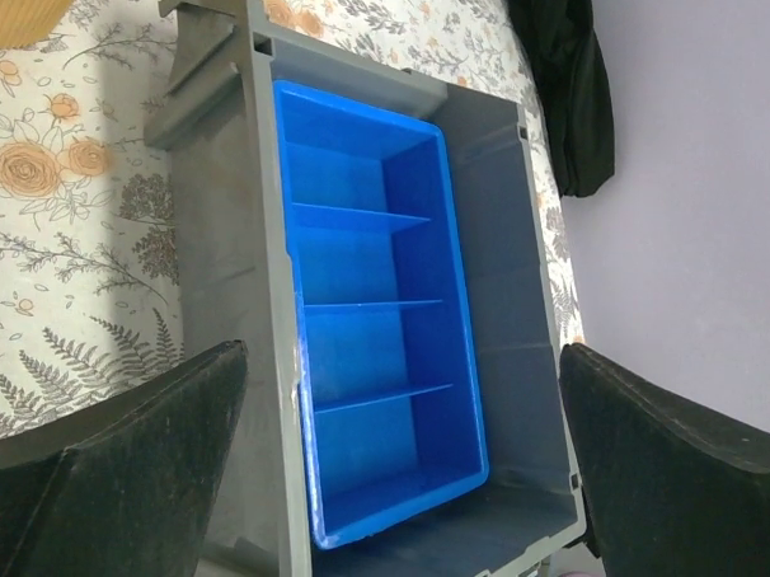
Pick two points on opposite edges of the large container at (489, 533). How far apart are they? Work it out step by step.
True size ≈ 30.7 cm
Edges: (182, 304), (542, 252)
Size in pixels = √((542 − 182)² + (304 − 252)²) = 364 px
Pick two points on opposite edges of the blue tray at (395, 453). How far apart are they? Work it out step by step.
True size ≈ 35.1 cm
Edges: (364, 104), (401, 519)
Size in pixels = √((401 − 364)² + (519 − 104)²) = 417 px
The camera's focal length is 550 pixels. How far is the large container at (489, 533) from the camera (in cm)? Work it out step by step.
Depth = focal length × true size ÷ size in pixels = 550 × 30.7 ÷ 364 = 46.4 cm
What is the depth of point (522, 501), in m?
0.492
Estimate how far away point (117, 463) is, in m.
0.082
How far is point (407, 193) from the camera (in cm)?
57.0
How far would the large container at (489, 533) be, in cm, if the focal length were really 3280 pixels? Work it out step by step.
Depth = focal length × true size ÷ size in pixels = 3280 × 30.7 ÷ 364 = 276.6 cm
